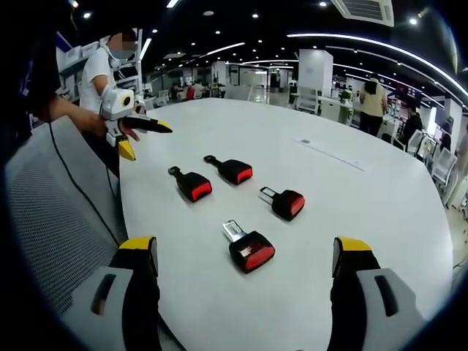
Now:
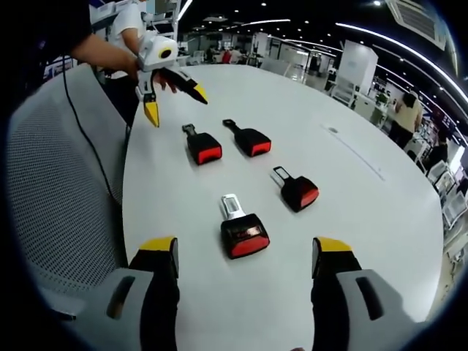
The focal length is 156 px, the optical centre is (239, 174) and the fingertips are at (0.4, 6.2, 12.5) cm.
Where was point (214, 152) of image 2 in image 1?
[205, 188]
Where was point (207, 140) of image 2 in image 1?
[195, 178]
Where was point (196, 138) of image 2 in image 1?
[184, 179]
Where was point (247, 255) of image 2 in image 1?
[259, 267]
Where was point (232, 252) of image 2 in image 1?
[245, 267]
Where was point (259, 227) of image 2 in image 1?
[263, 240]
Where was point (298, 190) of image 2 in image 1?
[286, 202]
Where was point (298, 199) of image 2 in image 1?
[288, 209]
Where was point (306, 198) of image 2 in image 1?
[295, 206]
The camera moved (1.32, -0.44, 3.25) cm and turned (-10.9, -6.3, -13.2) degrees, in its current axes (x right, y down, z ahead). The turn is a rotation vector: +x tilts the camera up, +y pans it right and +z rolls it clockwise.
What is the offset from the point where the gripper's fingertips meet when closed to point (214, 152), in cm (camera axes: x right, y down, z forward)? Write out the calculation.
In image 1: (205, 188)
Lens distortion: too large to triangulate
Depth by eye ≈ 27.9 cm
Right of the camera ≈ -4.5 cm
Down from the camera ≈ -4.1 cm
From the fingertips = (right, down, depth) − fingertips = (-4.5, -4.1, 27.9) − (0.4, 6.2, 12.5) = (-4.9, -10.3, 15.4) cm
Between the fingers? no
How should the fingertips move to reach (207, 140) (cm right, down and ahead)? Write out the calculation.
In image 1: (195, 178)
Lens distortion: small
Without the rotation = (195, 178) rotated by (10.9, 6.3, 13.2) degrees = (216, 140)
Parallax in x = 216 − 207 = 9 px, too small to triangulate
Depth by eye ≈ 29.5 cm
Right of the camera ≈ -6.3 cm
Down from the camera ≈ -6.8 cm
From the fingertips = (right, down, depth) − fingertips = (-6.3, -6.8, 29.5) − (0.4, 6.2, 12.5) = (-6.7, -13.0, 17.0) cm
Between the fingers? no
